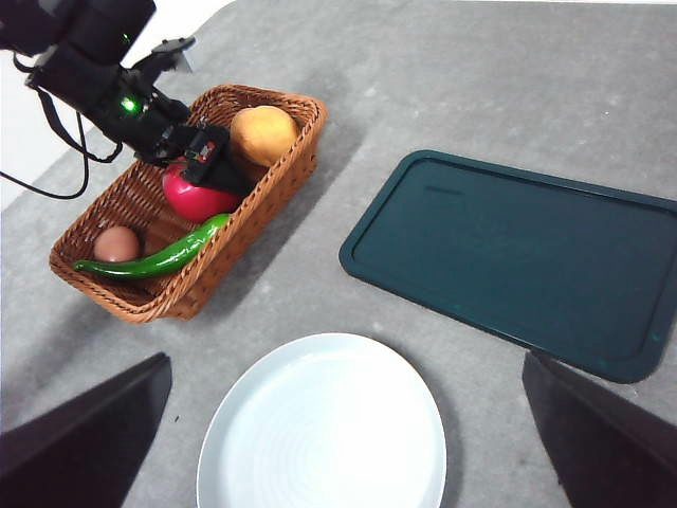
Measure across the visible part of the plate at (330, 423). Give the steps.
Actual size ~ 17.7 cm
Opposite edges: (212, 420), (440, 420)
Size in the image = 440 - 212 = 228 px
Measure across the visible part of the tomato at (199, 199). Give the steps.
Actual size ~ 6.4 cm
Opposite edges: (163, 179), (221, 212)
Size in the image = sqrt((221 - 163)**2 + (212 - 179)**2) = 67 px
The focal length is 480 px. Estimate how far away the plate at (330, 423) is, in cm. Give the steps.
Distance from the camera = focal length * actual size / size in the image = 480 * 17.7 / 228 = 37.3 cm
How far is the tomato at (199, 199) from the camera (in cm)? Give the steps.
Distance from the camera = focal length * actual size / size in the image = 480 * 6.4 / 67 = 45.9 cm
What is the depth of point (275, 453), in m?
0.360
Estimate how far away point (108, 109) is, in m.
0.387
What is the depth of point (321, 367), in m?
0.388
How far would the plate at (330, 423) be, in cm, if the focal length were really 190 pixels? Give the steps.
Distance from the camera = focal length * actual size / size in the image = 190 * 17.7 / 228 = 14.8 cm
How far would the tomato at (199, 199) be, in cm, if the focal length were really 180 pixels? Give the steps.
Distance from the camera = focal length * actual size / size in the image = 180 * 6.4 / 67 = 17.2 cm
